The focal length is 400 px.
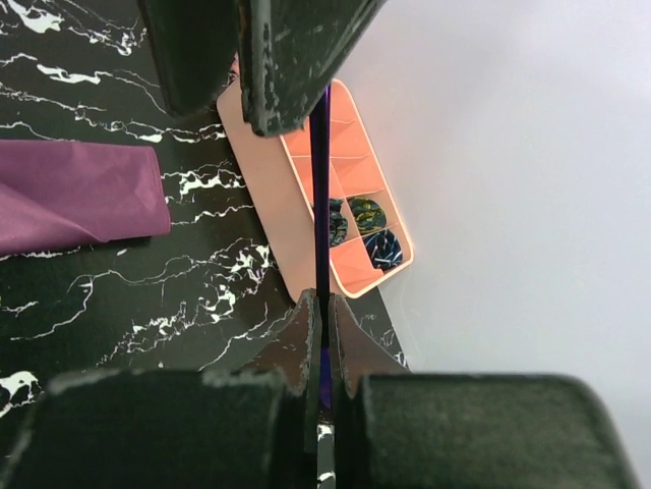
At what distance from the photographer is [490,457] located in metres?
0.03

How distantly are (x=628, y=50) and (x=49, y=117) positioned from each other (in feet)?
1.99

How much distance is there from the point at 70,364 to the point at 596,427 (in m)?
0.34

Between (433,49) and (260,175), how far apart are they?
32.3 centimetres

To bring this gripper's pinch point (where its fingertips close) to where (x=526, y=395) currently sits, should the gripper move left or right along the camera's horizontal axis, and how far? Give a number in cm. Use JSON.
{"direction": "right", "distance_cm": 1.8}

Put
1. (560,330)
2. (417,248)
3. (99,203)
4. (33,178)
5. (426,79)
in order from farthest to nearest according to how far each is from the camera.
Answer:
1. (417,248)
2. (426,79)
3. (560,330)
4. (99,203)
5. (33,178)

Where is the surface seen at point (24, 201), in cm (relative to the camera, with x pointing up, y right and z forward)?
(3.4, -21.6, 27.9)

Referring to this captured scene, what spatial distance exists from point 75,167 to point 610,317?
620 millimetres

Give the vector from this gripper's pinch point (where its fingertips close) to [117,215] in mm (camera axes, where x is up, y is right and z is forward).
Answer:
(47, -174, 179)

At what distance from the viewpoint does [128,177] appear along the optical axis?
0.34 metres

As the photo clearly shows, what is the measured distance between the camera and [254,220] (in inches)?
19.28

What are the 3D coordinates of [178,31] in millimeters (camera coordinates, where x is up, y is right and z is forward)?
(66, -46, 119)

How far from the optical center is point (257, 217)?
1.625 ft

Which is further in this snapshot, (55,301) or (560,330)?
(560,330)

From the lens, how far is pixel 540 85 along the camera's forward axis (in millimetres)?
510

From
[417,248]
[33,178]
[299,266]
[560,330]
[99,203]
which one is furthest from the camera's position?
[417,248]

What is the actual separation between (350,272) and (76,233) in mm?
333

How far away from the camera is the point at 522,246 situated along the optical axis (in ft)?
1.82

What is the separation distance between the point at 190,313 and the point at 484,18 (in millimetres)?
526

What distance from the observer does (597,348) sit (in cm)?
52.6

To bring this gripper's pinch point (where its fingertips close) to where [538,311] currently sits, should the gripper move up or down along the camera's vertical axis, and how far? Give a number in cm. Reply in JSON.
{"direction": "down", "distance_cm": 6.8}

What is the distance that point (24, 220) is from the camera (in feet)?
0.90

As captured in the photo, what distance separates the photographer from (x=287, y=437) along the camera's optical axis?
1.86 inches

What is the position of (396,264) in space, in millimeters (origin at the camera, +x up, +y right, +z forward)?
(-23, 98, 590)

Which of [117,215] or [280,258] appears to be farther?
[280,258]

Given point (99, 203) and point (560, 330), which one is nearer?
point (99, 203)

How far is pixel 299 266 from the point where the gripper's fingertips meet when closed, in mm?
320
